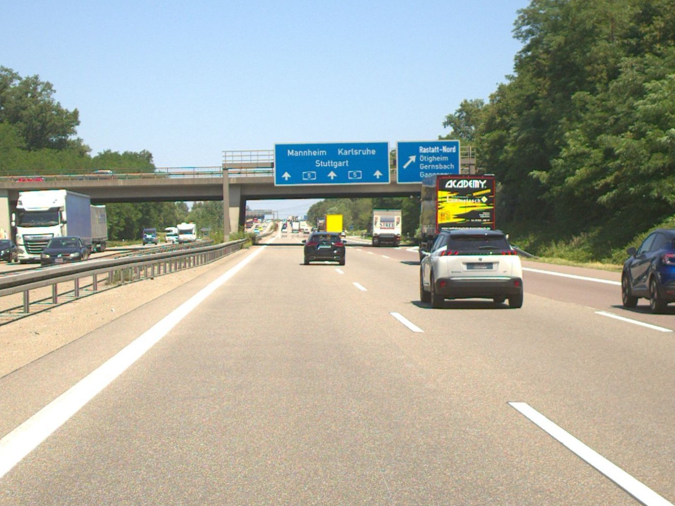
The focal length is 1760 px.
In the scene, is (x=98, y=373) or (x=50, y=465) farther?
(x=98, y=373)

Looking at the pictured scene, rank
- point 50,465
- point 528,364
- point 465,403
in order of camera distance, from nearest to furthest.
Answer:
point 50,465 → point 465,403 → point 528,364

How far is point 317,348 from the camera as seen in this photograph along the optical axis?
22.9 metres

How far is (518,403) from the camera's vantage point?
15887 millimetres

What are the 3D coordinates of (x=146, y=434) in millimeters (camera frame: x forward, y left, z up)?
(13306, 1445, -1365)

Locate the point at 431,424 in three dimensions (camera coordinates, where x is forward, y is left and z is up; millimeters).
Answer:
(14047, -750, -1353)

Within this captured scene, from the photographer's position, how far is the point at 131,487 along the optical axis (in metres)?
10.6

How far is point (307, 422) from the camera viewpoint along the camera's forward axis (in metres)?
14.3

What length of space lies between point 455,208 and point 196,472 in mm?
63924

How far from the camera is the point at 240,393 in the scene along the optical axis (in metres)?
16.7

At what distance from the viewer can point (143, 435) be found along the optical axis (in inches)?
517

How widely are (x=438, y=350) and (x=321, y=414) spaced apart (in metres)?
7.84

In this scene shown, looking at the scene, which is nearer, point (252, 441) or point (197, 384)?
point (252, 441)

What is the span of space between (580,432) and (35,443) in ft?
13.7

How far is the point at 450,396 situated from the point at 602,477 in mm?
5240

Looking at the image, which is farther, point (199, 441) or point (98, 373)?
point (98, 373)

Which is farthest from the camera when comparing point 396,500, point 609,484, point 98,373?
point 98,373

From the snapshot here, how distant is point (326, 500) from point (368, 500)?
0.24 metres

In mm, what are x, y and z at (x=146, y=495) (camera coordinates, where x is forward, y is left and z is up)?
(10287, 1119, -1409)

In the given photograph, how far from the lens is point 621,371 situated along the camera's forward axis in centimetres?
1983

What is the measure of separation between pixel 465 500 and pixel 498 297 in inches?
903

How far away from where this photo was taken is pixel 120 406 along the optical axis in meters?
15.4

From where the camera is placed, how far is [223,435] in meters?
13.3
